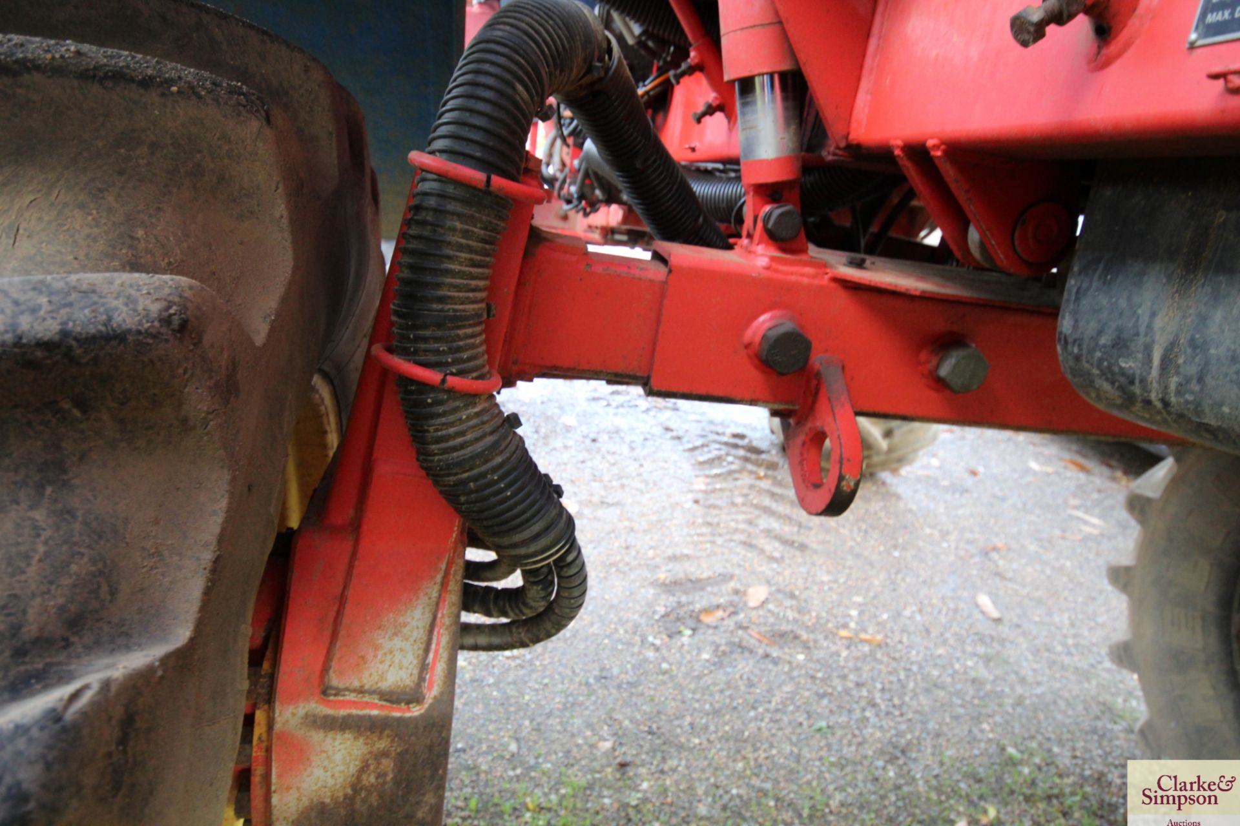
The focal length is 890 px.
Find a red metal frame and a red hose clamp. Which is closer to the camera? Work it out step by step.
Red metal frame: pixel (823, 306), depth ≈ 87.6 cm
Red hose clamp: pixel (478, 179), depth ≈ 66.9 cm
Depths: 66.9 < 87.6
Closer: red hose clamp
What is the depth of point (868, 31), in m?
0.85
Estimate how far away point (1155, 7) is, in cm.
54.5
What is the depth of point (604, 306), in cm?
82.8
